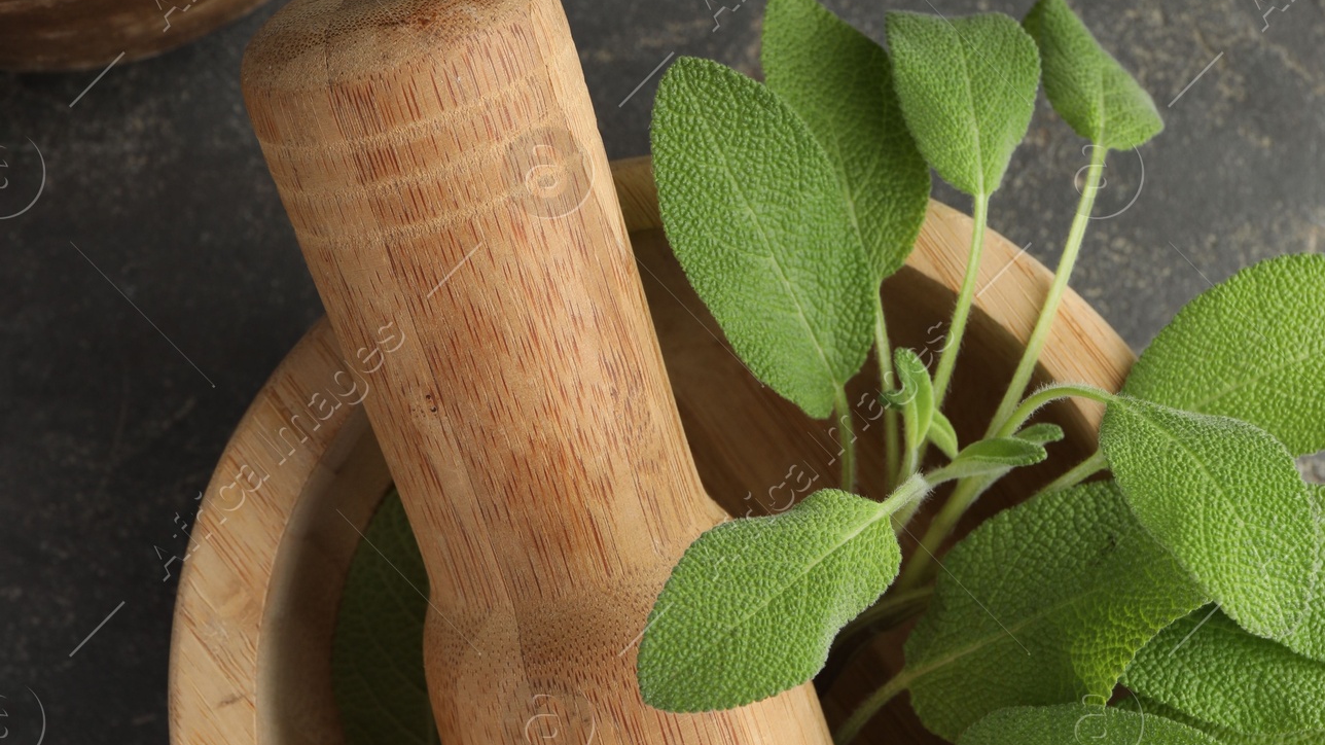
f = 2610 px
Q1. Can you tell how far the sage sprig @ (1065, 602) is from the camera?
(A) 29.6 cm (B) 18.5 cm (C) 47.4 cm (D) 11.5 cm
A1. A

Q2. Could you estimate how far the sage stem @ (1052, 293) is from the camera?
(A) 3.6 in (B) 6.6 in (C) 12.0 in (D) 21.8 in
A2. C

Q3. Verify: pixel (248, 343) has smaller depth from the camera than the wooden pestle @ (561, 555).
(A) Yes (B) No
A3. B

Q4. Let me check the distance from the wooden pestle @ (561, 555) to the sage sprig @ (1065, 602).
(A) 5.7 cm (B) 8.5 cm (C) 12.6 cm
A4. A

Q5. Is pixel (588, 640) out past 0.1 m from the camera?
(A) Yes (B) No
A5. A

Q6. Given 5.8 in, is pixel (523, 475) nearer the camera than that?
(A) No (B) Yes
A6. A

